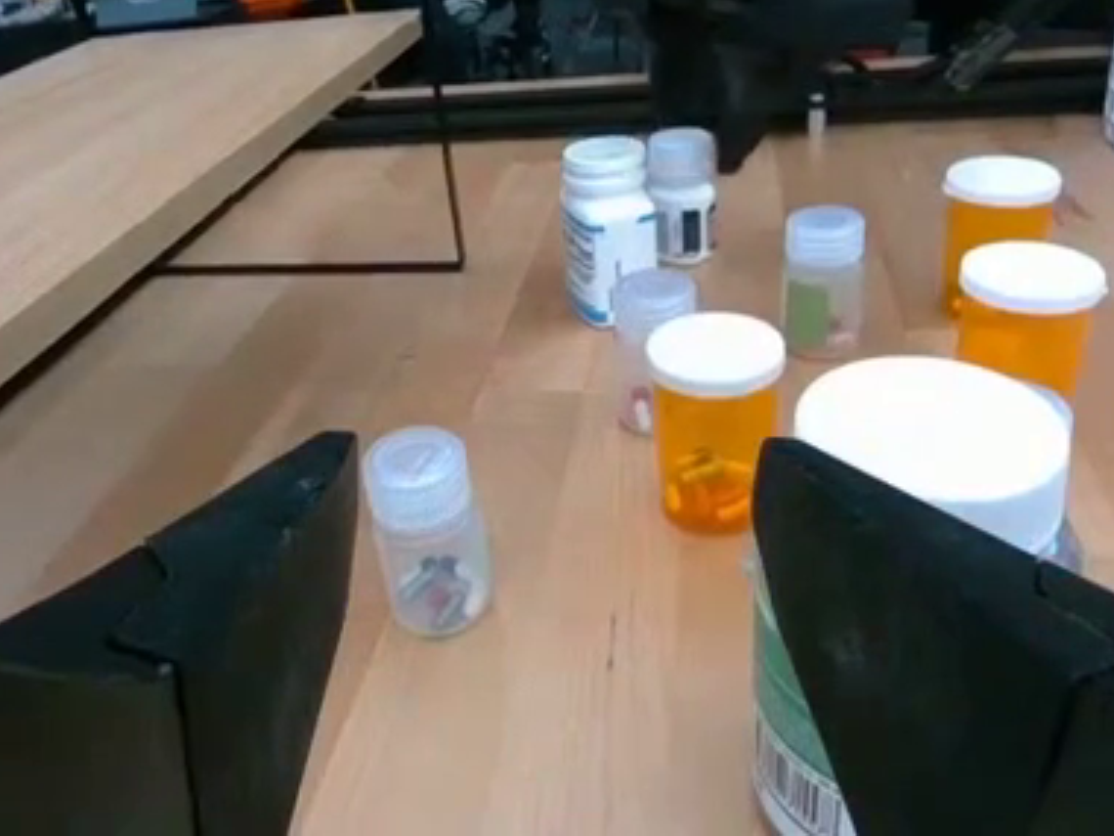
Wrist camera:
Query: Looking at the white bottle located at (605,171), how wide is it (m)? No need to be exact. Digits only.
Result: 0.04
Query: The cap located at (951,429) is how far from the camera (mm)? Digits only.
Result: 184
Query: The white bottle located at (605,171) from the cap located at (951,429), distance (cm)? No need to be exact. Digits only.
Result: 29
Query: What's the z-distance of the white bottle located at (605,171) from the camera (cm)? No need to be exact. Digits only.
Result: 45
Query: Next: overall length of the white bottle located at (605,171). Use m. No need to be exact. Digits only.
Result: 0.09
